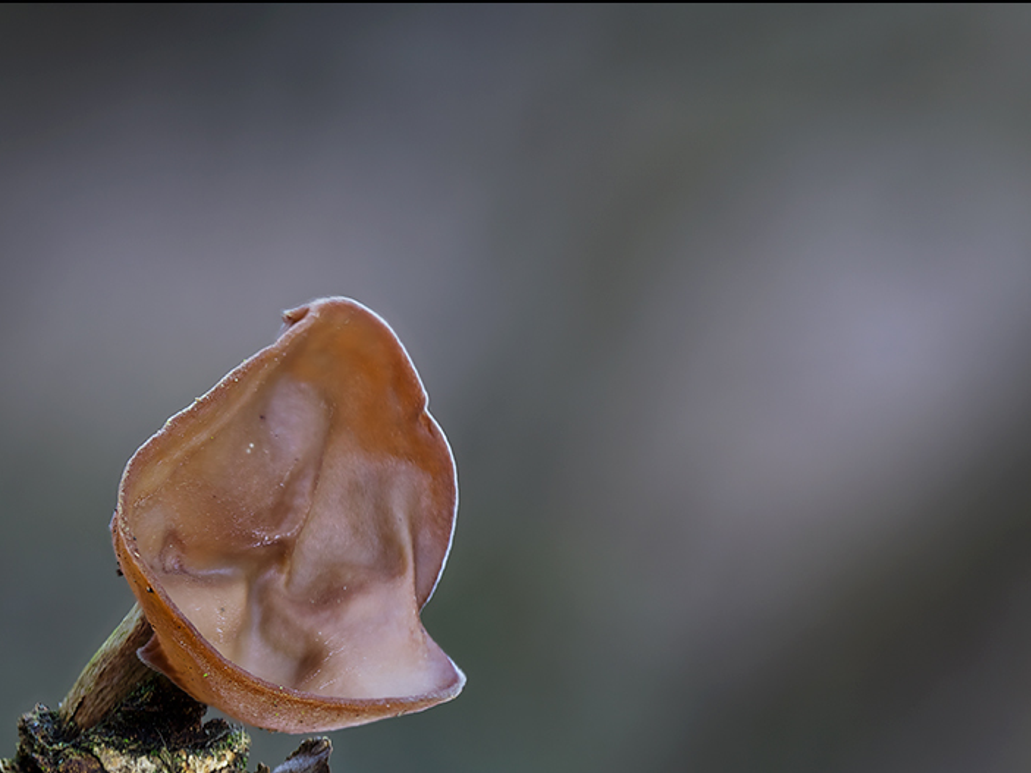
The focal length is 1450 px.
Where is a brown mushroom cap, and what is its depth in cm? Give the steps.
Position in the image: (298, 533)
Edges: (274, 729), (327, 298)
Apparent span = sqrt((327 - 274)^2 + (729 - 298)^2) = 434 px
Actual span: about 4.0 cm
Depth = focal length * actual span / apparent span = 1450 * 4.0 / 434 = 13.4 cm
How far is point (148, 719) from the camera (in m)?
0.127
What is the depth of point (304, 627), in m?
0.137
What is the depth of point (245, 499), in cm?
13.4
